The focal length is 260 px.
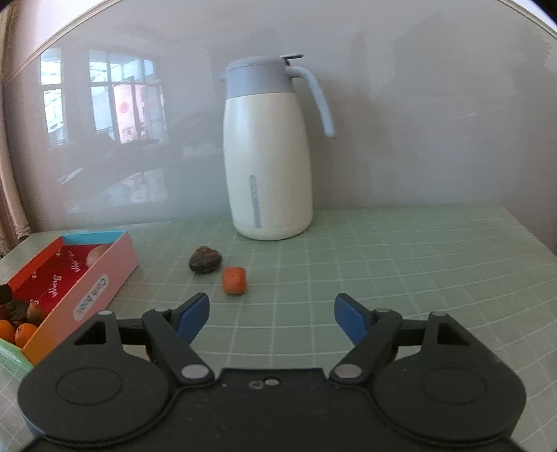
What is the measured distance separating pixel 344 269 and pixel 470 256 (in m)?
0.196

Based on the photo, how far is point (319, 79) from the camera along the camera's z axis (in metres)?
0.388

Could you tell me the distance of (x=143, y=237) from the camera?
44.7 centimetres

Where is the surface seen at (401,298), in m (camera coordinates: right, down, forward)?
(0.138, 0.066, 0.250)

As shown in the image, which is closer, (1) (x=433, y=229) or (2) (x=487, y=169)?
(1) (x=433, y=229)

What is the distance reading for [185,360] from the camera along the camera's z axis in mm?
60

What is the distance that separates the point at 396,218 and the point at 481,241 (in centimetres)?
16.1

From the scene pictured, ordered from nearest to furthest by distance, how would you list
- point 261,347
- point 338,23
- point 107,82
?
point 261,347 < point 338,23 < point 107,82

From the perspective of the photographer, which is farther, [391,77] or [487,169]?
[487,169]

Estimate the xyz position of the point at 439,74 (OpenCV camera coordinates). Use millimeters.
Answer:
(317, -310, 348)

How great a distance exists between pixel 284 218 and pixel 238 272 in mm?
127

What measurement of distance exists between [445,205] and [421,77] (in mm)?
263

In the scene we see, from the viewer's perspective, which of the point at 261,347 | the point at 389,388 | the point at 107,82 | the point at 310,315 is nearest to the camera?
the point at 389,388

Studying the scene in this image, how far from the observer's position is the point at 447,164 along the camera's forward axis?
424 mm

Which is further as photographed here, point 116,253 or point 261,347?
point 116,253

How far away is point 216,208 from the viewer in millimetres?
515

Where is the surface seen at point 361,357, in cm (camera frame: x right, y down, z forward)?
(2.4, 3.3, 6.2)

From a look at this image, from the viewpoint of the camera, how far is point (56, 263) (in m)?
0.331

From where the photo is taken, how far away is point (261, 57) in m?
0.286

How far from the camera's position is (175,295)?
0.292 m

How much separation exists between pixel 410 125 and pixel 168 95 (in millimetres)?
463

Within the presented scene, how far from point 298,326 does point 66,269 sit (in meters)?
0.408

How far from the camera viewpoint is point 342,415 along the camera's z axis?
0.140 ft
